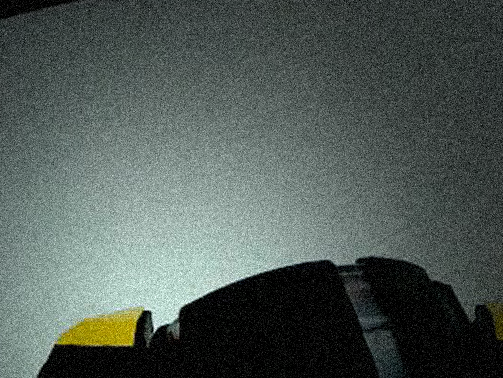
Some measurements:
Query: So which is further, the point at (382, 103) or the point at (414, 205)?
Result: point at (382, 103)
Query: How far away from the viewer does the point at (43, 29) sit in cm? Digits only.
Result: 35.5
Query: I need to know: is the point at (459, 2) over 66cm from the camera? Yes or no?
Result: No.
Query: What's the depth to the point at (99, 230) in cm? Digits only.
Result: 19.1
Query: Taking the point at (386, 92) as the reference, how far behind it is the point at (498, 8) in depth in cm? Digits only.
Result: 14.5
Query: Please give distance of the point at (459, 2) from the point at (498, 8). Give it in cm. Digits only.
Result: 6.4
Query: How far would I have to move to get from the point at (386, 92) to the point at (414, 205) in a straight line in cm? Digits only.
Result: 10.8
